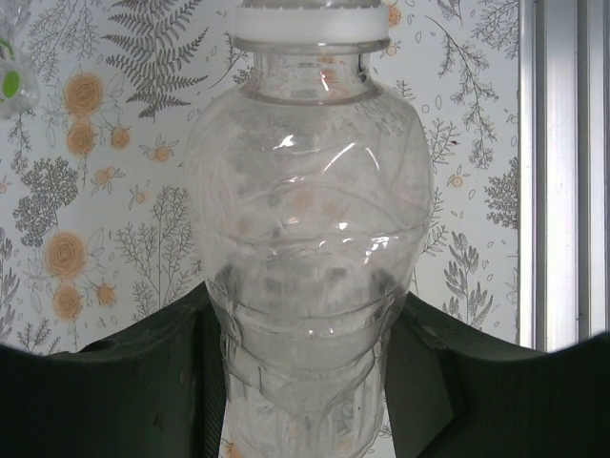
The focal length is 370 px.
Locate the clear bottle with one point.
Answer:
[305,191]

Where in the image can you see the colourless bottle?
[305,239]

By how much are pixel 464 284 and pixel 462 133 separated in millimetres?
117

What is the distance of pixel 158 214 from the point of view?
1.053 ft

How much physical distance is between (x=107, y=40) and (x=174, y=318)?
345mm

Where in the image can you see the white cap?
[310, 21]

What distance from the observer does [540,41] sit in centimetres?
28.3

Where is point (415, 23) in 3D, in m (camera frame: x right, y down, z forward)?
(0.091, -0.166, 0.298)

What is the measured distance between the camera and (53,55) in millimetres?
345

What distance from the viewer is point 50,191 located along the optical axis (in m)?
0.338

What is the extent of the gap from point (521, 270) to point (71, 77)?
0.419 metres

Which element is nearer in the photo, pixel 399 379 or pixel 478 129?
pixel 399 379

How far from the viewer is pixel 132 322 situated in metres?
0.319

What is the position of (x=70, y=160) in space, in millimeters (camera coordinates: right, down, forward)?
(-211, -63, 337)

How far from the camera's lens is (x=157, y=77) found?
328 mm

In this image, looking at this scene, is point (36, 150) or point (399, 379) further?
point (36, 150)

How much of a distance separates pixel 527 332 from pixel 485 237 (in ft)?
0.250

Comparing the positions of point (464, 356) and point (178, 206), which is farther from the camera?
point (178, 206)

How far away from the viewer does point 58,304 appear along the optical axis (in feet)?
1.084

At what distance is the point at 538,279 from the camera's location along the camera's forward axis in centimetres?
27.4
